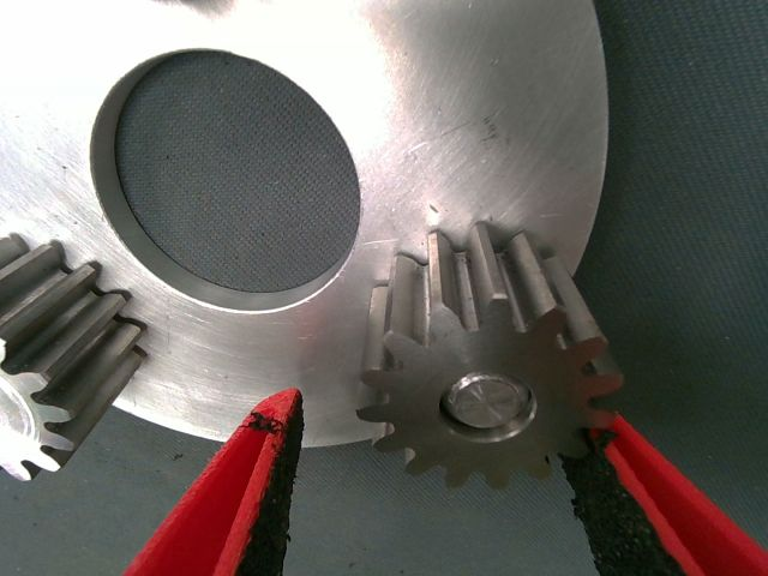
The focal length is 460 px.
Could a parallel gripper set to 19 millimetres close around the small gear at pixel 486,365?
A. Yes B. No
B
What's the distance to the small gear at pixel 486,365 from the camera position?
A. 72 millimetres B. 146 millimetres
A
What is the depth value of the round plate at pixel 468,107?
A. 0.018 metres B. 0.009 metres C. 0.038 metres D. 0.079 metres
D
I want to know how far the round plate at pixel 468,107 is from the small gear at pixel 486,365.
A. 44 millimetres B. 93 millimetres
A
